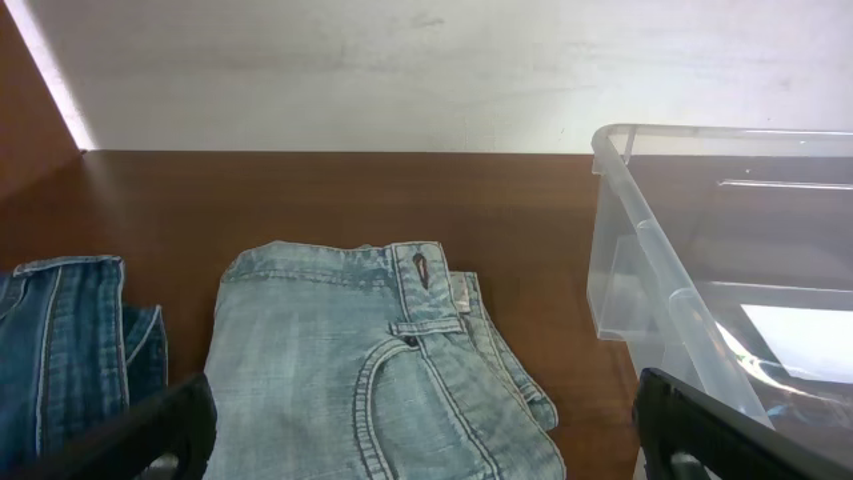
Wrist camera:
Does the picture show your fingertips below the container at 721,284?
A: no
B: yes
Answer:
B
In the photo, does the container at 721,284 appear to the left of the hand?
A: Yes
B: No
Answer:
B
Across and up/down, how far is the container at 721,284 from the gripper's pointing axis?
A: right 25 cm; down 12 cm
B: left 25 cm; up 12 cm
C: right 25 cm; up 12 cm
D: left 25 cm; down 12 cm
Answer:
A
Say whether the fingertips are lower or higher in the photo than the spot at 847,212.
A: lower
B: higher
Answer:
A
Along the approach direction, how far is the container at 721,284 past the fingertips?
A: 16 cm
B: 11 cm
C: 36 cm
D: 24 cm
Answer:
D
